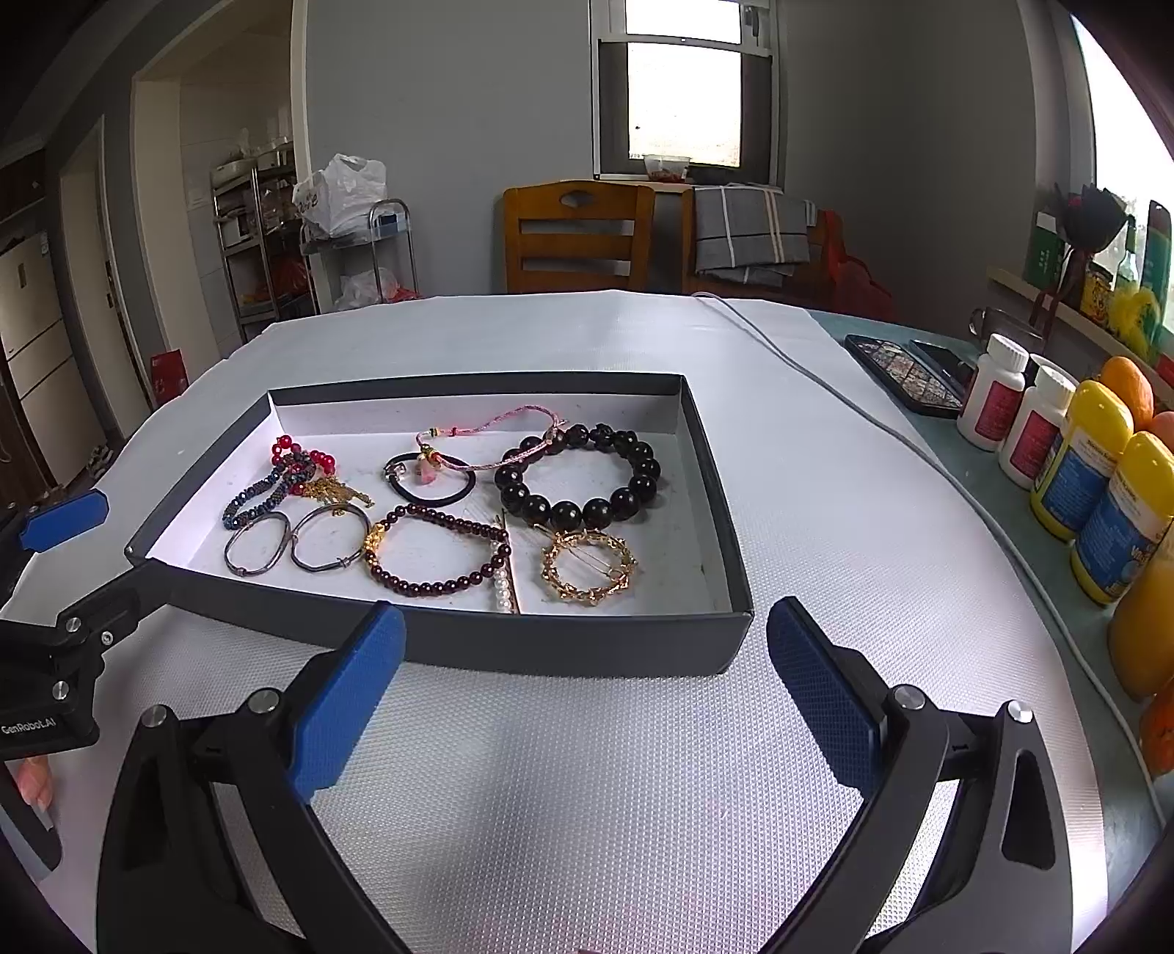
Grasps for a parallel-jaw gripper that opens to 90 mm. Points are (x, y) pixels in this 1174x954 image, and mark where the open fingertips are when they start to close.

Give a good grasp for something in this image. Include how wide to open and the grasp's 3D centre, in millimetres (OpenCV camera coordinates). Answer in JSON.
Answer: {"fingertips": [[490, 484], [661, 508]], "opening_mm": 90, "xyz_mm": [-5, 7, 228]}

